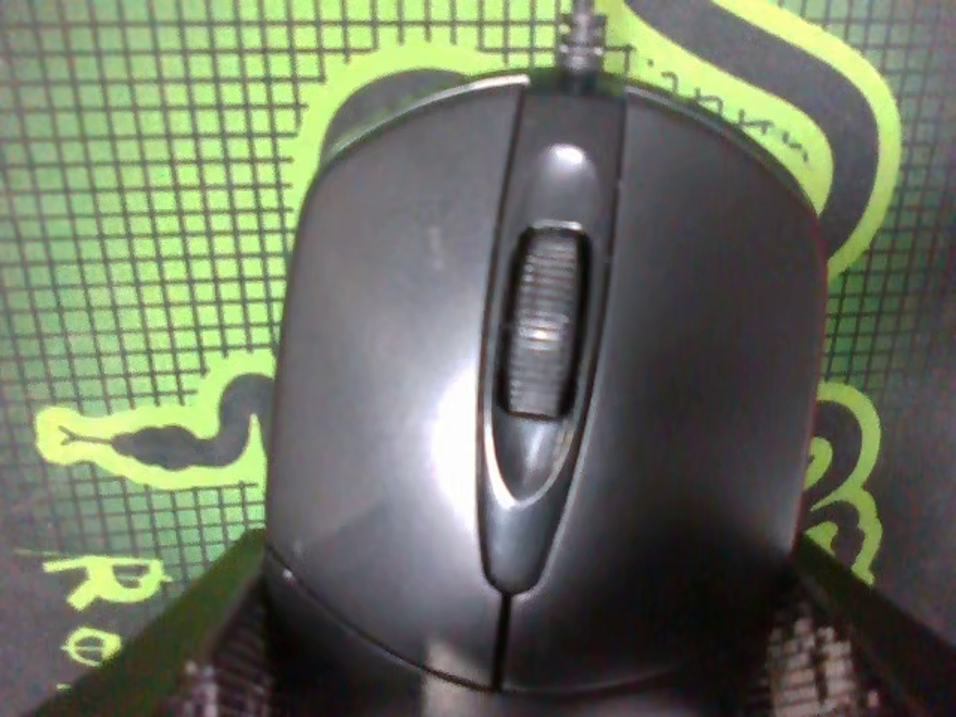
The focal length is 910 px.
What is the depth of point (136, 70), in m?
0.125
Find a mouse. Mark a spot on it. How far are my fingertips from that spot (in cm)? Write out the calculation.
Where the fingertips would meet: at (500, 586), depth ≈ 12.0 cm
Mouse: at (553, 342), depth ≈ 9.4 cm
Ahead = object depth − fingertip depth = 9.4 − 12.0 = -2.6 cm
Right of the fingertips ≈ 0.5 cm
Down from the fingertips ≈ -3.2 cm
Distance = √(ahead² + right² + down²) = √((-2.6)² + 0.5² + (-3.2)²) = 4.2 cm
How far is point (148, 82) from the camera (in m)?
0.126
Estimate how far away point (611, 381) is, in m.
0.095
